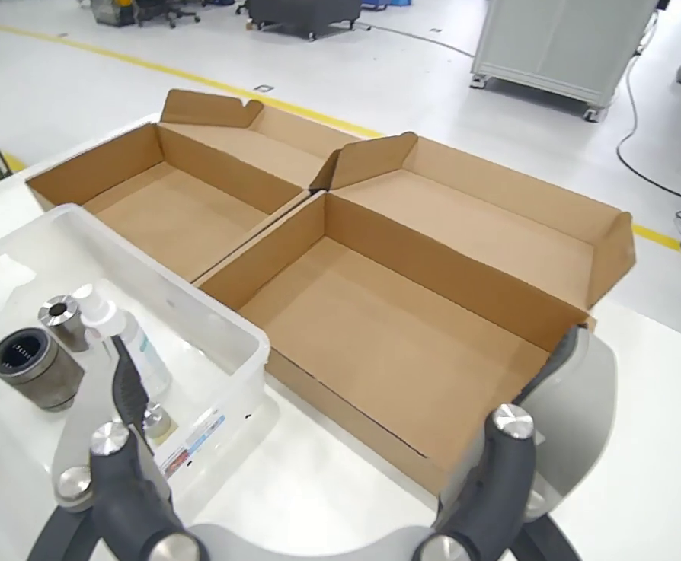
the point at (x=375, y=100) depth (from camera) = 243 centimetres
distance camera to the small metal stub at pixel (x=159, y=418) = 29 centimetres
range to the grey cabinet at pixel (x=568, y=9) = 208 centimetres
